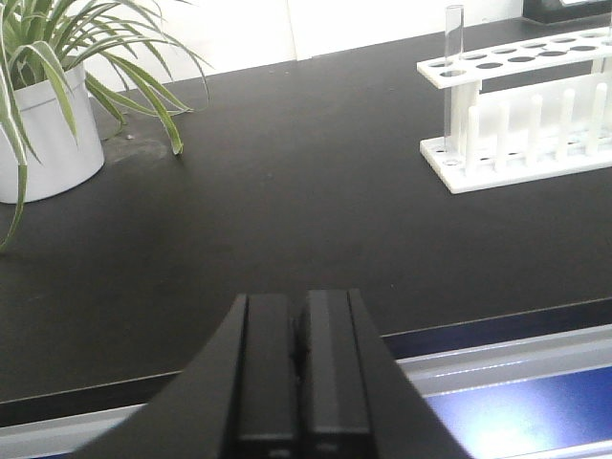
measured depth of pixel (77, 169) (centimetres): 57.4
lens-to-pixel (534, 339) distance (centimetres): 32.1
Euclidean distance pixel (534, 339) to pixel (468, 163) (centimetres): 17.6
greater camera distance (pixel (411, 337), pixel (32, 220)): pixel (32, 220)
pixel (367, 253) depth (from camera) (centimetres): 37.9
